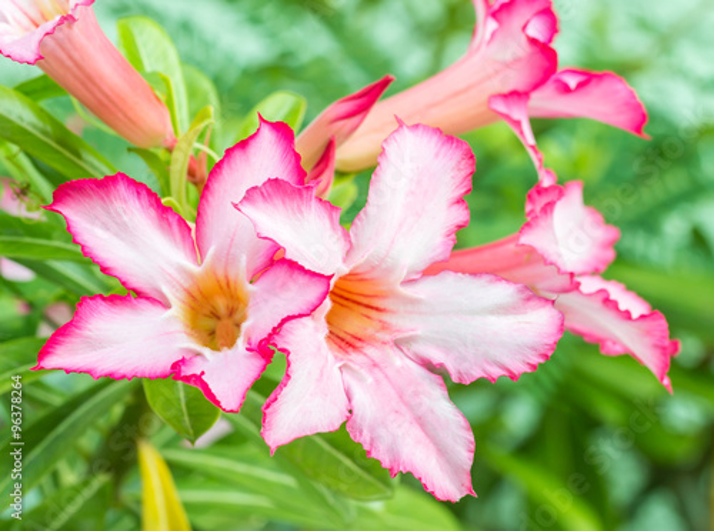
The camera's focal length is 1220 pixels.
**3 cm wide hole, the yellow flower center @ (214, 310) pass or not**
Yes

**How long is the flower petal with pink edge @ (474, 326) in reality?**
3.0 cm

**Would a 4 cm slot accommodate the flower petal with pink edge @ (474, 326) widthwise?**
Yes

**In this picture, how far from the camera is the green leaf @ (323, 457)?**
26.2 cm

